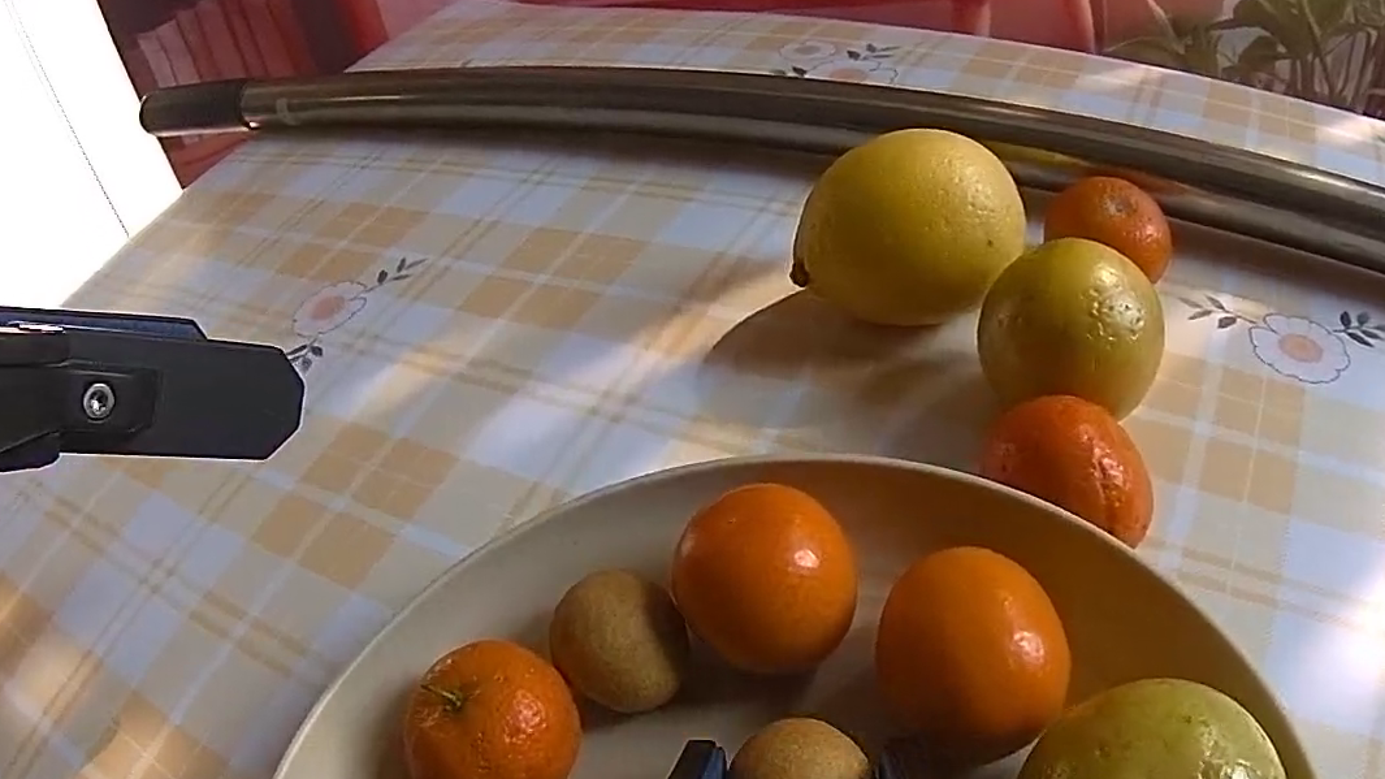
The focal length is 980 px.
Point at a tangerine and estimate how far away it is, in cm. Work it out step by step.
Pixel: (764, 568)
Endpoints: (700, 511), (836, 647)
Size in pixels = √((836 - 700)² + (647 - 511)²) = 192 px
Real size ≈ 3.6 cm
Depth = focal length · real size / size in pixels = 980 · 3.6 / 192 = 18.4 cm
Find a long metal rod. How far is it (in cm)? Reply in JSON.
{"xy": [1239, 193], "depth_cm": 26.7}
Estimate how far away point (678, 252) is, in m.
0.304
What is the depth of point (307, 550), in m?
0.240
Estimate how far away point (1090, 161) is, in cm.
28.4
